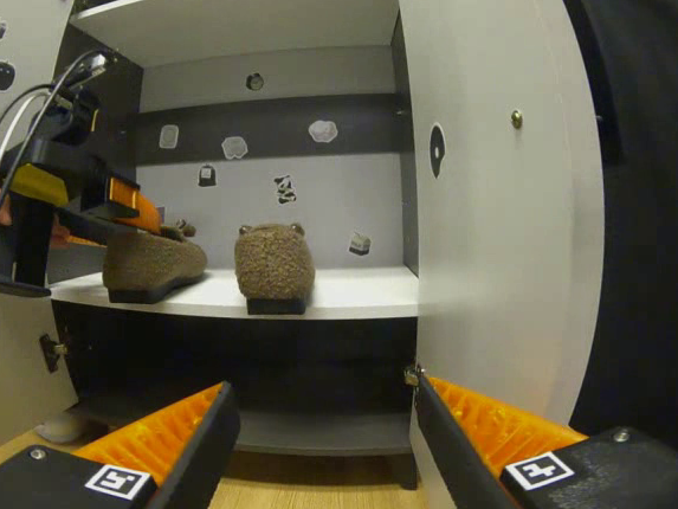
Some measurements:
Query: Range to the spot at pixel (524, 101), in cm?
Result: 13.2 cm
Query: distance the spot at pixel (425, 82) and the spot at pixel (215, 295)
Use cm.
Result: 35.0 cm
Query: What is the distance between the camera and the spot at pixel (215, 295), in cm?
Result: 43.7 cm
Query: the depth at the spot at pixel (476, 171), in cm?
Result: 20.2 cm
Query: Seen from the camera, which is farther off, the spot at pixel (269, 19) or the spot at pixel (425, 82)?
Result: The spot at pixel (269, 19)
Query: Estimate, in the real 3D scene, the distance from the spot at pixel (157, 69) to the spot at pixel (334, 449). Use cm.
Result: 79.4 cm
